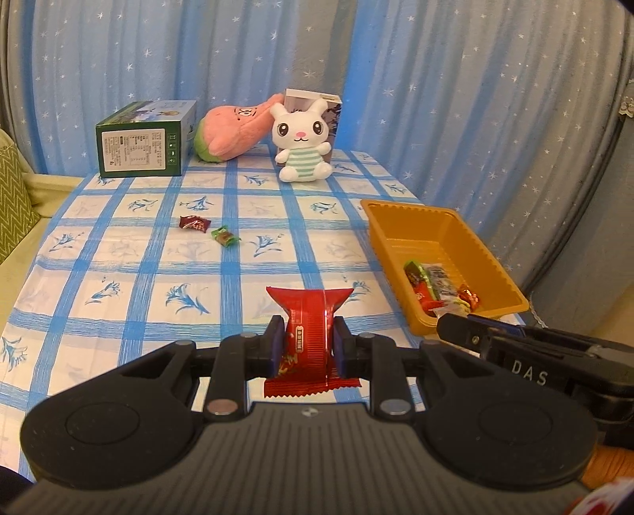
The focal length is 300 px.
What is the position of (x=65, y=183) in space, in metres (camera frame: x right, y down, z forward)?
(-0.973, -0.269, 0.861)

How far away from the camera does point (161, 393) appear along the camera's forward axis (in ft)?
0.197

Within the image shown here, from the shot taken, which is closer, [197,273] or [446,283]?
[197,273]

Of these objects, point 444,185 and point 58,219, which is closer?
point 58,219

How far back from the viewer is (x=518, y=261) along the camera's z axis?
1.155m

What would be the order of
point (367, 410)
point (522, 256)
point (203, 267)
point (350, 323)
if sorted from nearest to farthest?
point (367, 410)
point (350, 323)
point (203, 267)
point (522, 256)

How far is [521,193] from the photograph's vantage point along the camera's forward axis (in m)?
1.024

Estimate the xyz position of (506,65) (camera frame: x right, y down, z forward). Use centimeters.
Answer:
(69.2, -65.0, 71.1)

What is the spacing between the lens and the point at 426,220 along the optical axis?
21.61 inches

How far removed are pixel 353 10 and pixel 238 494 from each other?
97.1cm

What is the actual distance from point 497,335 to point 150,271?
0.413 meters

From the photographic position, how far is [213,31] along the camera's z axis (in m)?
0.684

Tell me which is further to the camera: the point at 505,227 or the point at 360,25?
the point at 505,227

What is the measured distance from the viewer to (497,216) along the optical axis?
1.107m

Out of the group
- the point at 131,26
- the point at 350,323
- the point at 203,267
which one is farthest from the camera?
the point at 131,26

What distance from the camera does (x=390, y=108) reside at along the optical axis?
853 mm

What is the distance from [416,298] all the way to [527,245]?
1.164 metres

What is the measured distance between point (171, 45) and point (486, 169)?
119.9 centimetres

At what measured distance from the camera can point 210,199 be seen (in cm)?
54.8

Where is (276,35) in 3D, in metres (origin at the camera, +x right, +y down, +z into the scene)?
(-0.100, -0.660, 0.734)

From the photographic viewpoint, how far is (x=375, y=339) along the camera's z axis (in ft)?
0.331

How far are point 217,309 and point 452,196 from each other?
99.7 cm

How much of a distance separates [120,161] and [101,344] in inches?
17.49
